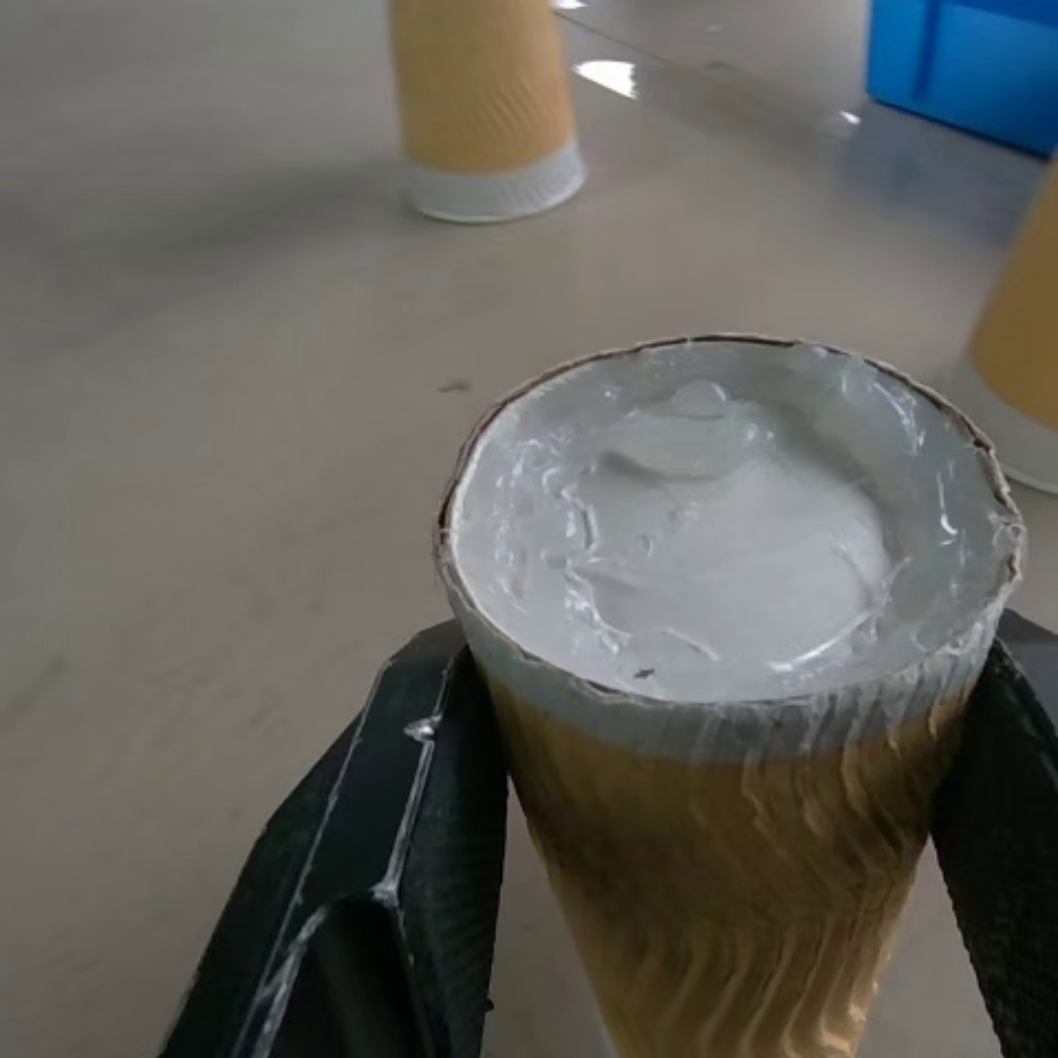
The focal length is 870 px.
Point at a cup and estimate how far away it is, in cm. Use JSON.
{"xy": [730, 556], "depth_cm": 8.0}
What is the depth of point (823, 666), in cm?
6.8
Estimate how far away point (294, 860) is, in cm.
6.2
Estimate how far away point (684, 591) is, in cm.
7.7
